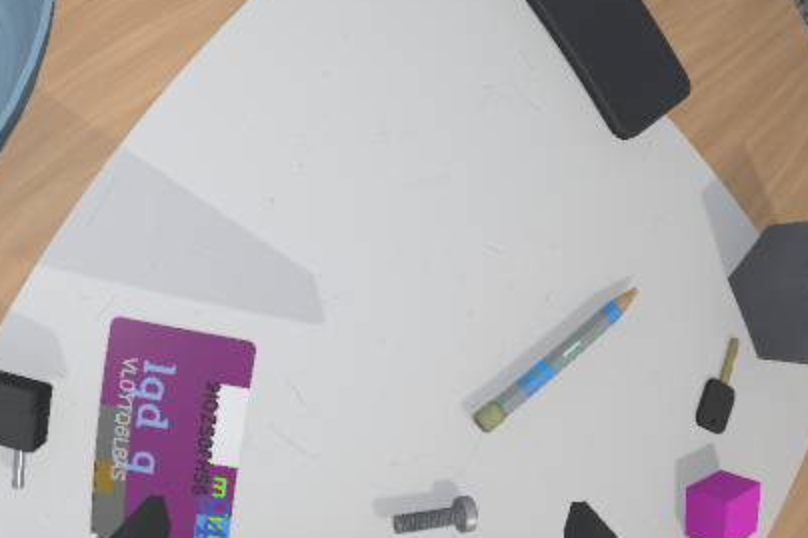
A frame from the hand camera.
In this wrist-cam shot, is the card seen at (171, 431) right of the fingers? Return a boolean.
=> False
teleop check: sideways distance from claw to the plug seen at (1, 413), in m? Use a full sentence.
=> Compared with the fingertips, the plug seen at (1, 413) sits off to the side by 0.124 m to the left.
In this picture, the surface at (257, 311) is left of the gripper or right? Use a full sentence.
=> Relative to the gripper, the surface at (257, 311) is on the left.
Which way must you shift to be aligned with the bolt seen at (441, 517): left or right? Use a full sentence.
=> To bring the tool in line with the bolt seen at (441, 517), nudge it right.
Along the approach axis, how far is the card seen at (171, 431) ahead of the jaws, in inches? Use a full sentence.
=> The fingertips would draw level with the card seen at (171, 431) after a forward move of 2.0 in.
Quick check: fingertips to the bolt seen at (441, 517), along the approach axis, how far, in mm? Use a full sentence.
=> The approach depth from the fingertips to the bolt seen at (441, 517) is about 55 mm.
